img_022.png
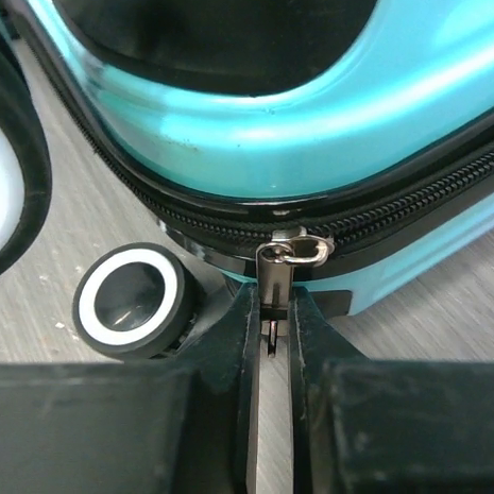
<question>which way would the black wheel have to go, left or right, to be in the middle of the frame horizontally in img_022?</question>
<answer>right</answer>
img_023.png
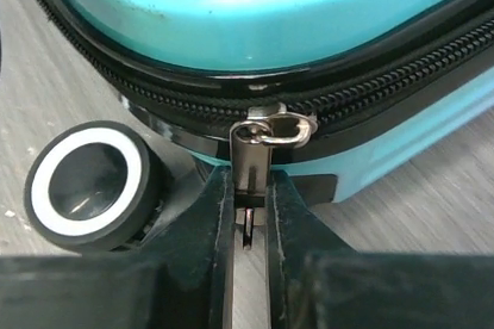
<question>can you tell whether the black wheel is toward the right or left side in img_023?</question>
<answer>left</answer>
